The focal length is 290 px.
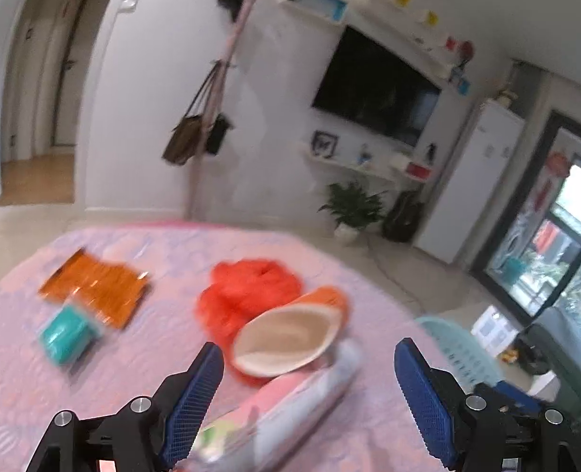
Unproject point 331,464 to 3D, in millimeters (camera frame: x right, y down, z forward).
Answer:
(30, 178, 177)

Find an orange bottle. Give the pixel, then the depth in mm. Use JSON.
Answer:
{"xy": [291, 337], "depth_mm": 223}

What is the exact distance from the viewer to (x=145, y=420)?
60 mm

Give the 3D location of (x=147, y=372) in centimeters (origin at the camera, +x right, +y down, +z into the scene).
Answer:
(-12.0, 10.8, 20.2)

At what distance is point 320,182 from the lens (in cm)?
211.6

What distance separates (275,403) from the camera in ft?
0.56

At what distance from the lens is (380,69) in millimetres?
1693

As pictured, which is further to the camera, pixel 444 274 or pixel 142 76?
pixel 444 274

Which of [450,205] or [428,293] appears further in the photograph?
[450,205]

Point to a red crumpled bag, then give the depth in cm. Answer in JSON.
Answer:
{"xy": [248, 289], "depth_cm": 26.7}

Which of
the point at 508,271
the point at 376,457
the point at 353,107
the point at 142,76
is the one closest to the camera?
the point at 376,457

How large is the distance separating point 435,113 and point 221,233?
2444mm

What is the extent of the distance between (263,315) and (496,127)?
2779 mm

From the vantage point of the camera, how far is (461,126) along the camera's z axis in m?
2.35

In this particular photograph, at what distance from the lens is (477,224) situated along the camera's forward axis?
259.0 centimetres

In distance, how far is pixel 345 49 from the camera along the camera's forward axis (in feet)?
5.03

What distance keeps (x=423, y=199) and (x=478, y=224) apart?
2.218 ft

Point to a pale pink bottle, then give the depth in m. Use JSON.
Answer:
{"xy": [291, 418], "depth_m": 0.166}

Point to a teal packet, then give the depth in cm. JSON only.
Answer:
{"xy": [68, 337], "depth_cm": 17.5}

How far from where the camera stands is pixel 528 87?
197.4 centimetres

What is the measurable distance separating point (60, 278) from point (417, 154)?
103.08 inches

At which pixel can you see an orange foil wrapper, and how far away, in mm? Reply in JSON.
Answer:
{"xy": [96, 284], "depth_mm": 247}
